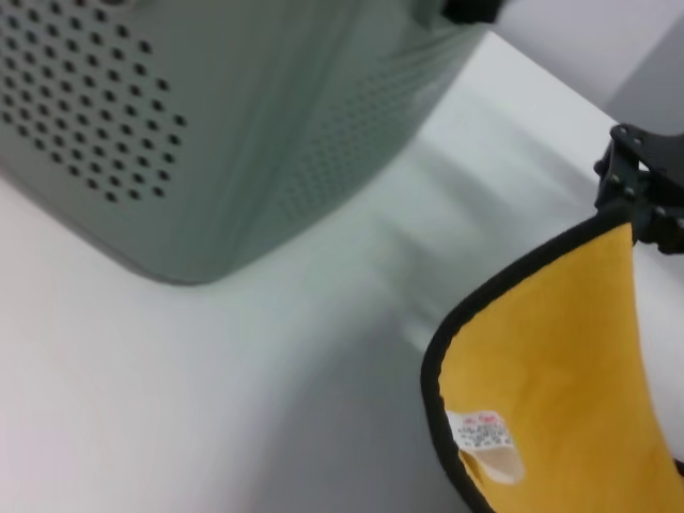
which is nearer, point (681, 125) or point (31, 278)
A. point (681, 125)
B. point (31, 278)
B.
the depth at point (179, 253)?
A. 32.0 centimeters
B. 16.2 centimeters
A.
What's the distance from my viewpoint to point (682, 444)?
A. 45.7 centimeters
B. 25.6 centimeters
C. 14.4 centimeters
A.
Which sits in front relative to the camera, point (398, 456) or point (323, 130)?
A. point (323, 130)
B. point (398, 456)
A.
Check: point (483, 18) nearer than 40 centimeters to camera?
A. No
B. Yes
B.
